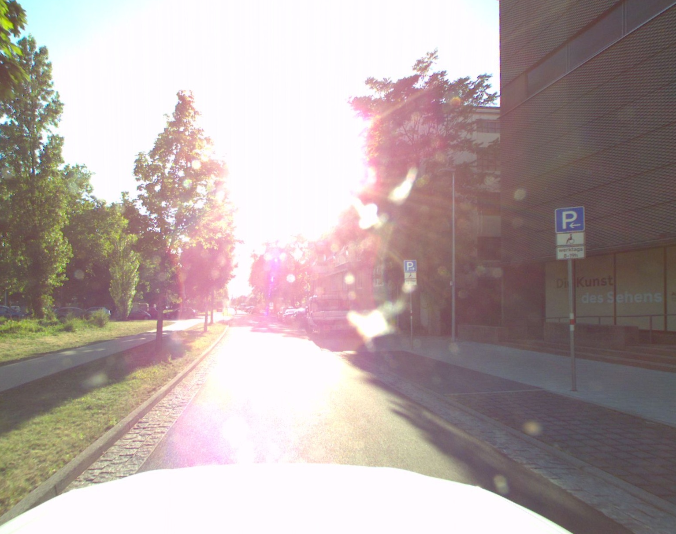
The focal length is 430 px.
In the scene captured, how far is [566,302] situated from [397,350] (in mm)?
7606

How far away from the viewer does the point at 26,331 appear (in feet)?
49.9

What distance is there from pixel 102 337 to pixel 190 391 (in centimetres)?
1289

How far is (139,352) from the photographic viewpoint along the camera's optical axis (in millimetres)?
11794

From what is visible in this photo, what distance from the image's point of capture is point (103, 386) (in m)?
6.96

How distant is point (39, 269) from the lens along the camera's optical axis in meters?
28.5

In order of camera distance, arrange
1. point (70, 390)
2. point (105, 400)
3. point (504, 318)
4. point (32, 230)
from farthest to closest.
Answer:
point (32, 230) > point (504, 318) > point (70, 390) > point (105, 400)

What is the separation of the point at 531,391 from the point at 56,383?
27.9ft

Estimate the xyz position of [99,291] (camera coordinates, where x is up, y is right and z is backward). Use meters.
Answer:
(-3.02, -30.73, -50.59)

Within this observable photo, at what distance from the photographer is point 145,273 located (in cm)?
6186

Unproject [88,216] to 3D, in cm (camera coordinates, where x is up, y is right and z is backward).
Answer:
(620, -3069, -4869)

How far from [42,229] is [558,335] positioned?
30486 millimetres

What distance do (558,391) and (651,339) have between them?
8.23 metres

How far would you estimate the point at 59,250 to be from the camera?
2826 cm

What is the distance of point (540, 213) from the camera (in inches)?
776

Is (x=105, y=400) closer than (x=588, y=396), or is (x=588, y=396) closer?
(x=105, y=400)

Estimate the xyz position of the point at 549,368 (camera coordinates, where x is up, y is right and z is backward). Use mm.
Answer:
(-2381, 4783, -10793)

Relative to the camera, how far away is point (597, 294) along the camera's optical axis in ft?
56.1

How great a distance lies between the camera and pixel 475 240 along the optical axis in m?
29.1

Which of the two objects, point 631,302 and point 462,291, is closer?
point 631,302

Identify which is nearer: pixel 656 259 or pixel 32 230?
pixel 656 259

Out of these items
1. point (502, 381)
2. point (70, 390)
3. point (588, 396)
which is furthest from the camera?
point (502, 381)

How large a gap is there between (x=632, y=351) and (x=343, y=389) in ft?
27.0
